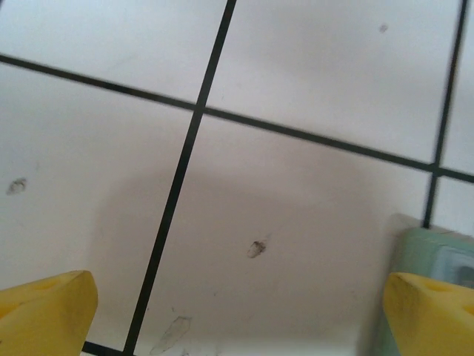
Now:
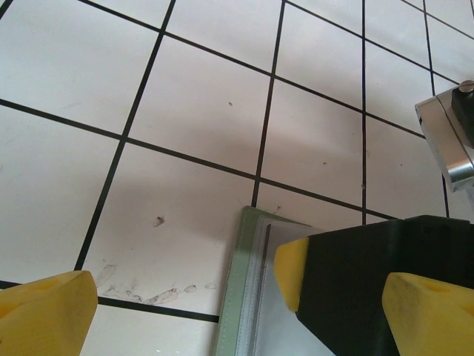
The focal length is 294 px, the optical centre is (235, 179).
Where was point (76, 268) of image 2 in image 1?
[136, 319]
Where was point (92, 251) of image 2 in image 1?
[156, 294]
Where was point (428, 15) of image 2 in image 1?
out of view
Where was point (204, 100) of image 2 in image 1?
[335, 26]
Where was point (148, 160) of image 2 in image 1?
[238, 144]
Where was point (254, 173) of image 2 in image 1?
[429, 159]
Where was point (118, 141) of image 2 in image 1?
[190, 114]
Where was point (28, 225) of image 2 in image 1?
[72, 250]
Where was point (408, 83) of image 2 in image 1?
out of view
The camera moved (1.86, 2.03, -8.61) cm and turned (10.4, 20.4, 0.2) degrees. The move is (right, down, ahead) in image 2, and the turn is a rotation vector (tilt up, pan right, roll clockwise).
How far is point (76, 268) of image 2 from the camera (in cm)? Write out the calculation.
Same point in image 1: (136, 319)
Lens distortion: small
Without the rotation = (136, 319) rotated by (-10.4, -20.4, -0.2) degrees = (-28, 439)
Disparity in y = 439 - 268 = 171 px
Pixels from centre = 439 - 179 = 260 px
Depth = (focal length × move down - pixels from centre × move ahead) / disparity = (294 × 2.03 - 260 × (-8.61)) / 171 = (596.82 - (-2238.6)) / 171 = 2835.42 / 171 = 16.6 cm
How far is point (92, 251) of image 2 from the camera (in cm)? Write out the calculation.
Same point in image 1: (156, 294)
Lens distortion: small
Without the rotation = (156, 294) rotated by (-10.4, -20.4, -0.2) degrees = (9, 394)
Disparity in y = 394 - 251 = 143 px
Pixels from centre = 394 - 179 = 215 px
Depth = (focal length × move down - pixels from centre × move ahead) / disparity = (294 × 2.03 - 215 × (-8.61)) / 143 = (596.82 - (-1851.15)) / 143 = 2447.97 / 143 = 17.1 cm
